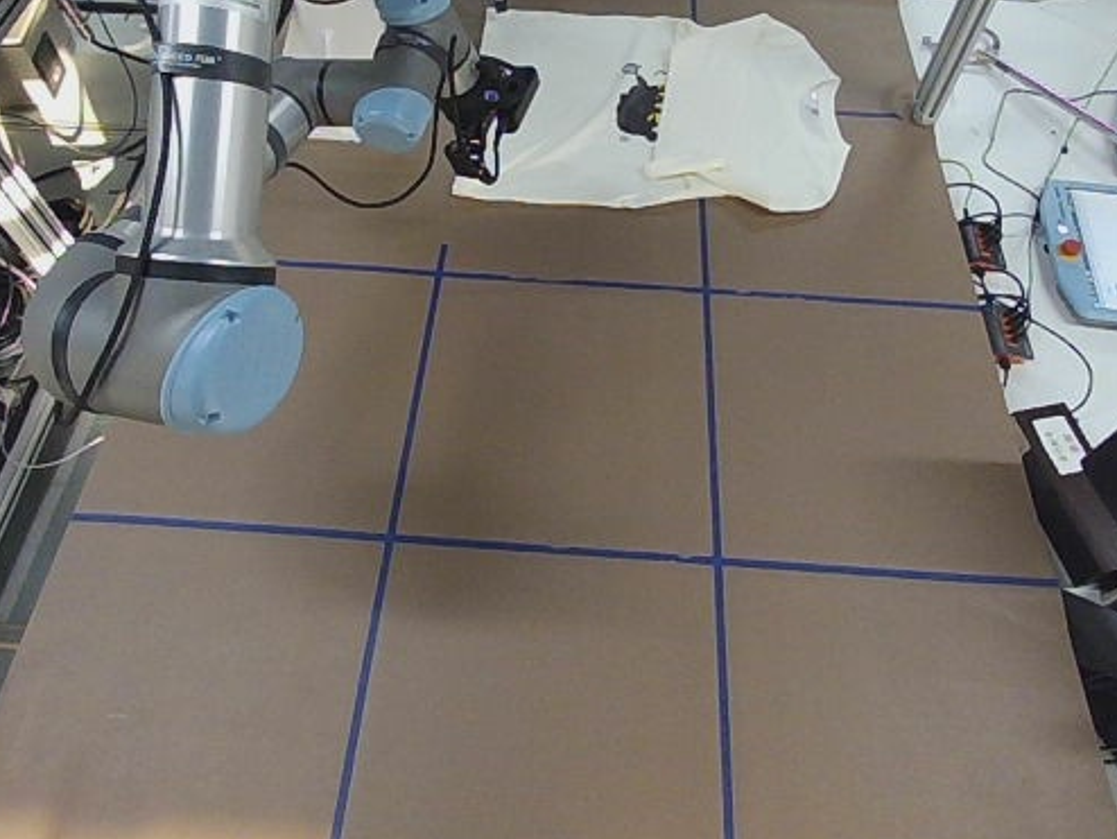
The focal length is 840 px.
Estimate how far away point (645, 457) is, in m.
1.08
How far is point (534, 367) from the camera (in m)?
1.16
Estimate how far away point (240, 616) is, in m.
0.97
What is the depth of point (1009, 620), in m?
0.96
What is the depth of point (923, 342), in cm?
117.9
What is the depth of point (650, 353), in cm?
117.0
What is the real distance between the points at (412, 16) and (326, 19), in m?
0.47
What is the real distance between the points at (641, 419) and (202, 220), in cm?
66.3
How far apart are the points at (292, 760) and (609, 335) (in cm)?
64.0
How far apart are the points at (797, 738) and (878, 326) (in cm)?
56.7
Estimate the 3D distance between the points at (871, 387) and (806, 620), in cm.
34.0
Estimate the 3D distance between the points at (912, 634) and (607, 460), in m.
0.40
